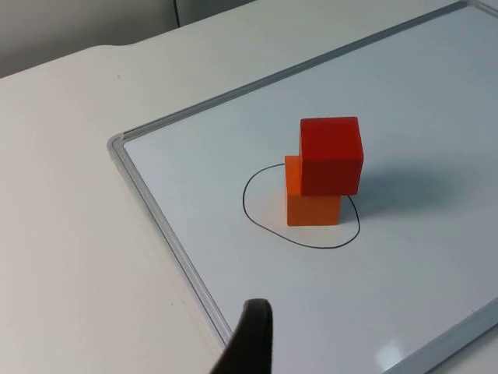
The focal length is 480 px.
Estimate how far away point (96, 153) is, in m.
0.563
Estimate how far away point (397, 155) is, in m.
0.523
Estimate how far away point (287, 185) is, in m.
0.438
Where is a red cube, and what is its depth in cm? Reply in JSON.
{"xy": [331, 149], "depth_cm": 39.6}
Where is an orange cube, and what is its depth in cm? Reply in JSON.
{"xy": [306, 210], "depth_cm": 44.9}
